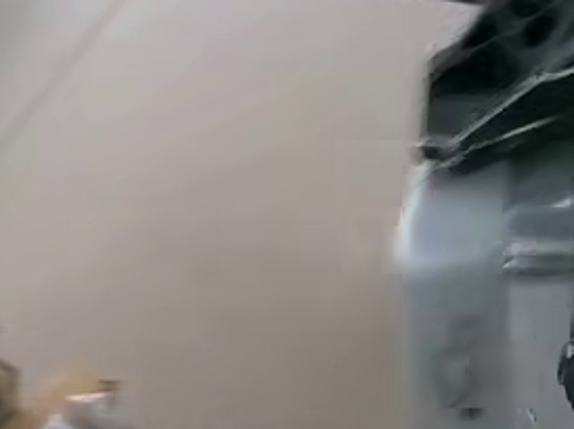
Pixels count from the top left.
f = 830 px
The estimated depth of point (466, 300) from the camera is 142 millimetres.
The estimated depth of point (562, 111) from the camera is 152 millimetres.
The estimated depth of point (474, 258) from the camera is 139 millimetres.
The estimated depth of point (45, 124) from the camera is 391 millimetres.
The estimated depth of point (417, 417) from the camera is 160 millimetres.
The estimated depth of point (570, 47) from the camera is 156 millimetres.
